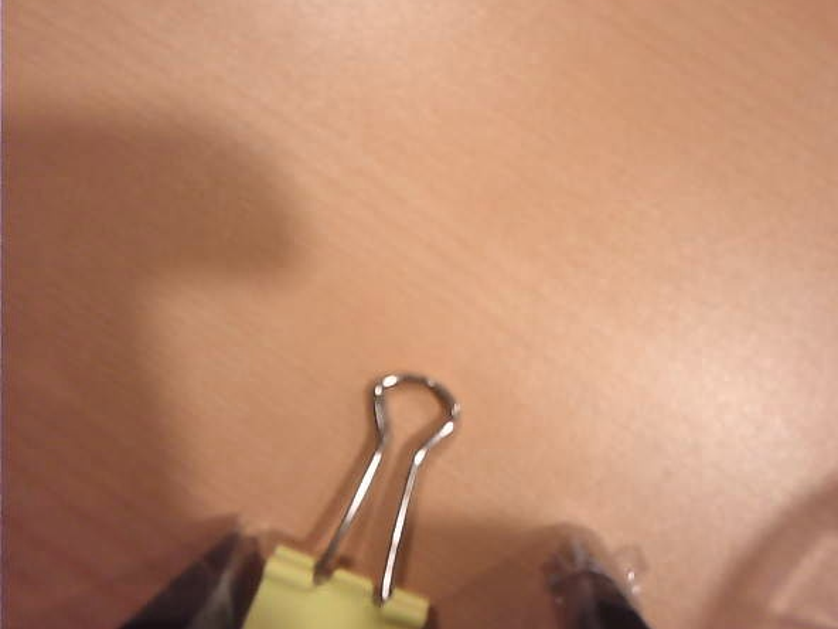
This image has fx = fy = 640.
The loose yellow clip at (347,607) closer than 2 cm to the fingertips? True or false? True.
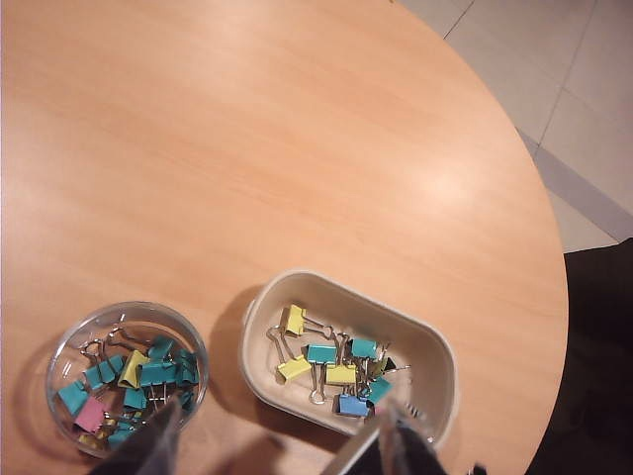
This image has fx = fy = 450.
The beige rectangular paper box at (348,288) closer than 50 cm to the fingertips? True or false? True.
